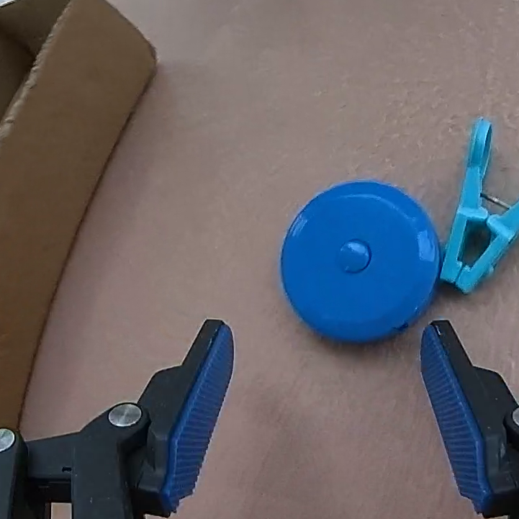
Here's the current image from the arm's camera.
I'd like to know the width of the blue round lid near column 360, row 250. In centimeters, please. -> That'd be about 4.9 cm.
How far is the box near column 49, row 78 from where the picture was taken (centimeters)? -> I'd estimate 15.5 cm.
Can you tell how far the teal clip near column 504, row 227 is from the camera (centimeters)? -> Looks like 11.9 cm.
